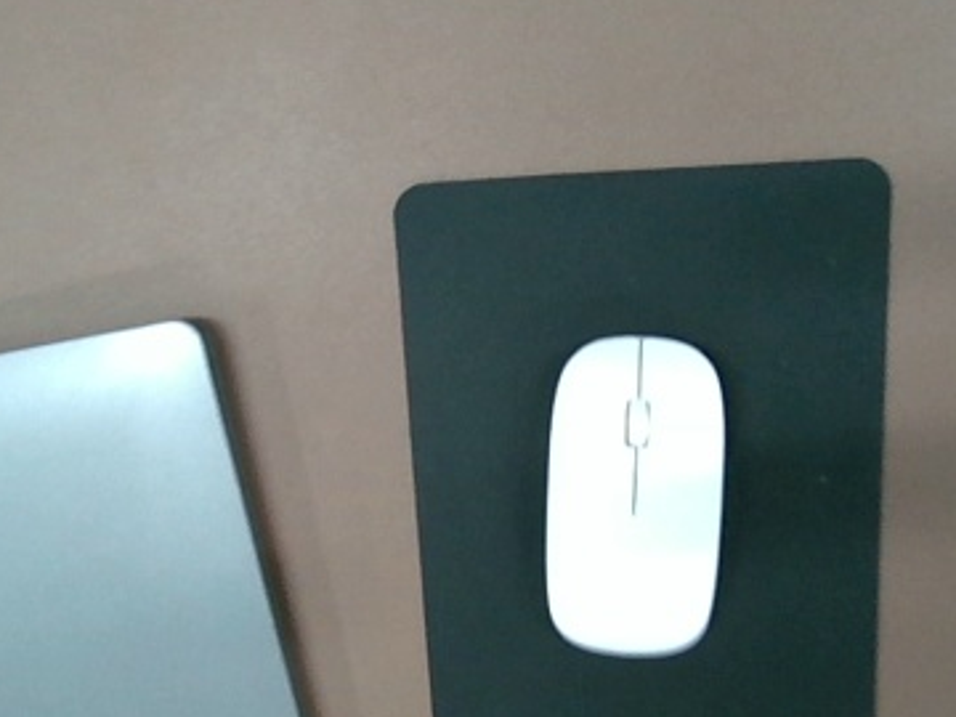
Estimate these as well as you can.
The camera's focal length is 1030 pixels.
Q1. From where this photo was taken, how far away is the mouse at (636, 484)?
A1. Depth: 13.4 inches.

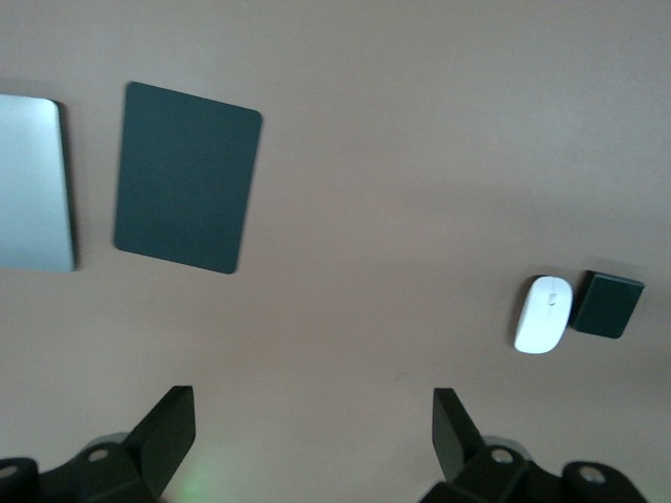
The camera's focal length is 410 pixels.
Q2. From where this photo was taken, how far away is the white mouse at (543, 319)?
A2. Depth: 20.9 inches.

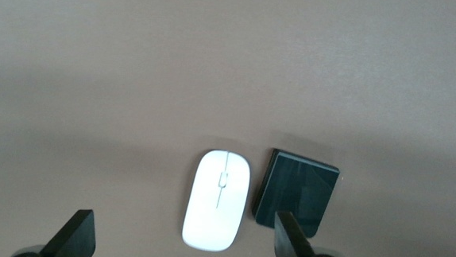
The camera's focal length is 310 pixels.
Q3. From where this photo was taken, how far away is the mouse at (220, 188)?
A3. Depth: 12.3 inches.

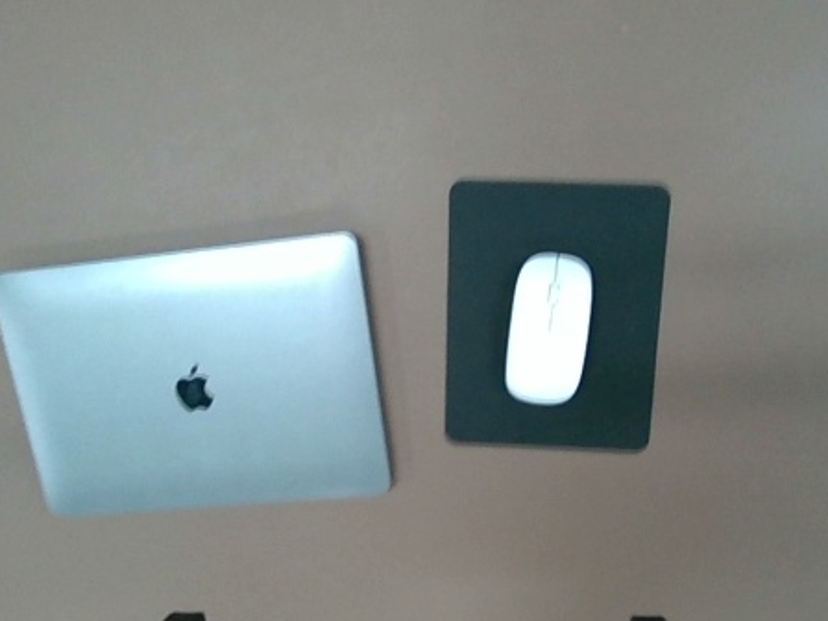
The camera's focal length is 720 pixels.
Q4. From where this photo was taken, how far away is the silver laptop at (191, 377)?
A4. Depth: 22.9 inches.

